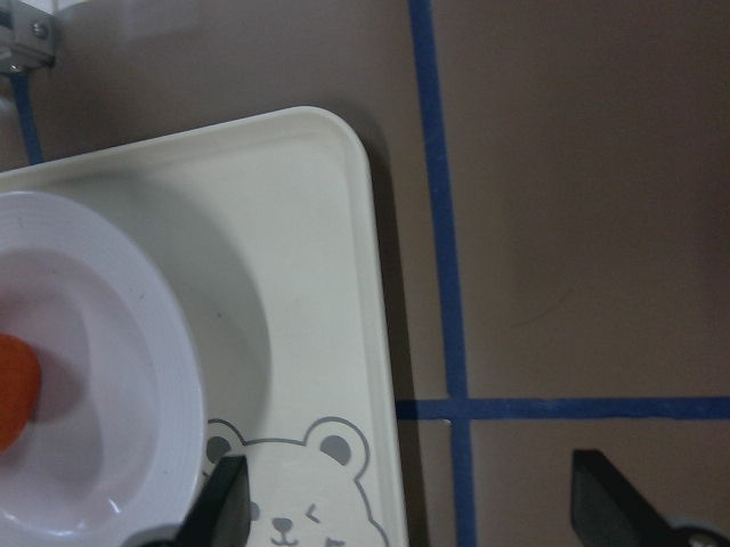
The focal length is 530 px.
Side of the orange with respect to the end effector: left or right? Left
How much farther forward along the approach axis is the orange than the fingertips, in centimeters? 14.8 centimeters
